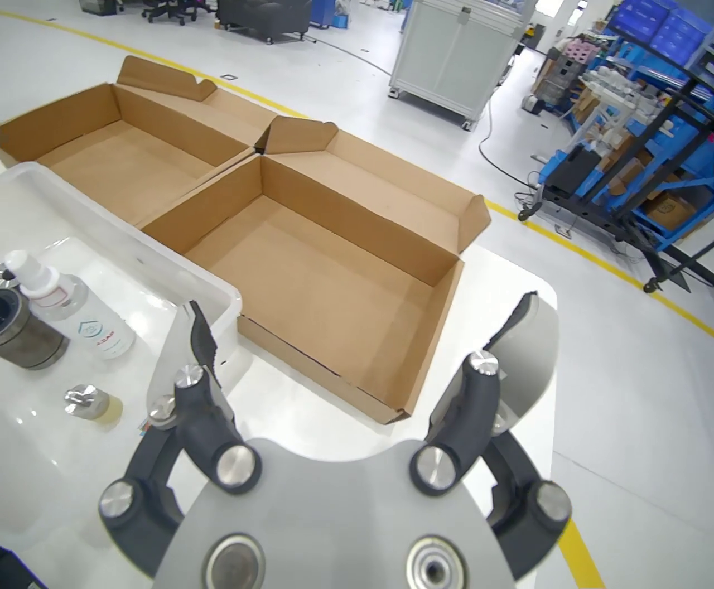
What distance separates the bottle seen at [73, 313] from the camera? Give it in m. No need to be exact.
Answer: 0.2 metres
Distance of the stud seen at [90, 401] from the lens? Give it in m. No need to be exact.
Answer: 0.2 metres
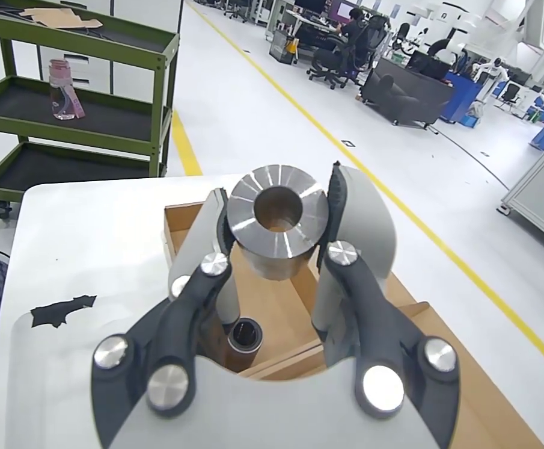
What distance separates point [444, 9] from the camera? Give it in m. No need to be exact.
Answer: 2.8 metres
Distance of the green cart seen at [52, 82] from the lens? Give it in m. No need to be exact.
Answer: 1.0 metres
